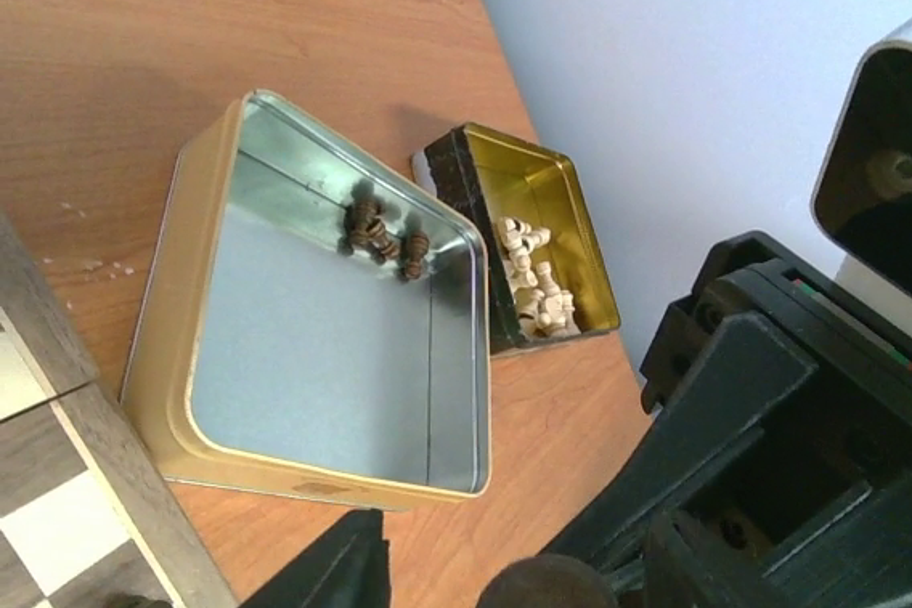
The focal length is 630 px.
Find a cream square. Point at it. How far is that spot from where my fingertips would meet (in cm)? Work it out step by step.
Where the fingertips would meet: pixel (517, 550), depth ≈ 9.5 cm
Cream square: pixel (61, 531), depth ≈ 21.5 cm
Ahead = object depth - fingertip depth = 21.5 - 9.5 = 12.0 cm
Right of the fingertips ≈ -15.6 cm
Down from the fingertips ≈ 3.8 cm
Straight-line distance = √(ahead² + right² + down²) = √(12.0² + (-15.6)² + 3.8²) = 20.0 cm
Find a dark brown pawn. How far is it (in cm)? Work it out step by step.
Position in the image: (415, 246)
Edges: (408, 277), (420, 231)
Apparent span = √((420 - 408)² + (277 - 231)²) = 48 px
Physical span ≈ 3.3 cm
Distance = focal length · physical span / apparent span = 630 · 3.3 / 48 = 43.3 cm
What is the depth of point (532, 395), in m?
0.525
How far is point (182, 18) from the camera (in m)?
0.348
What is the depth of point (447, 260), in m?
0.441
